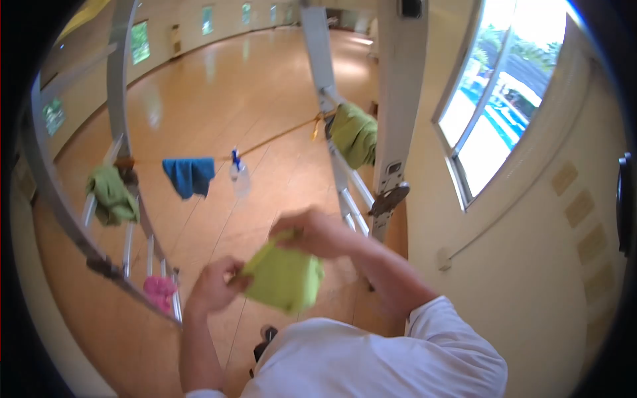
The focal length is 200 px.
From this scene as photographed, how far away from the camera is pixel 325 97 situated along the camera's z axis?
1.793ft

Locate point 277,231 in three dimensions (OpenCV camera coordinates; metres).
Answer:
(-0.071, 0.040, 0.312)

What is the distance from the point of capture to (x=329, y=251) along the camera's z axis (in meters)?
0.31

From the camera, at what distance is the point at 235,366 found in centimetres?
108.0

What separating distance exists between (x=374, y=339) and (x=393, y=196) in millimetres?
330

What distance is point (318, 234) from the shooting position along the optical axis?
0.977 feet

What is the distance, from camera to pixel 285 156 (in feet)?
7.50

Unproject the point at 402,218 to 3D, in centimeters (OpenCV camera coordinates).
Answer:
(81.0, 13.5, 195.6)

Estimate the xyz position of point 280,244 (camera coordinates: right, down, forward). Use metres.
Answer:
(-0.068, 0.064, 0.321)

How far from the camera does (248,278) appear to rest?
33.5 cm

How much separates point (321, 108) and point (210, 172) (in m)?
0.42

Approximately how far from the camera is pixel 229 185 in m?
1.89

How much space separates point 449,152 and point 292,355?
1550mm

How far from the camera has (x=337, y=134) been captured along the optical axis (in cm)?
43.2

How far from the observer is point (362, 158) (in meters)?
0.41
